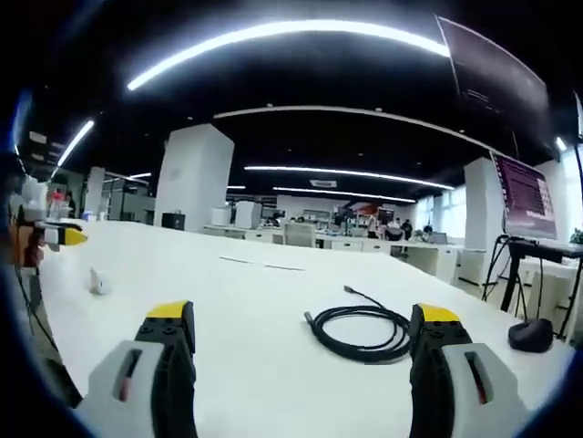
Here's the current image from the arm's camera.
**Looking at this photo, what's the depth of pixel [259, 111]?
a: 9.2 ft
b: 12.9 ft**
a

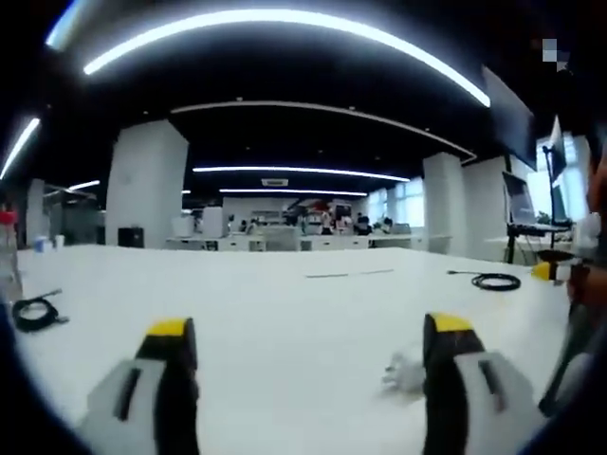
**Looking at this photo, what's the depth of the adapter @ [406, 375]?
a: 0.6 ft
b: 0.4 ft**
b

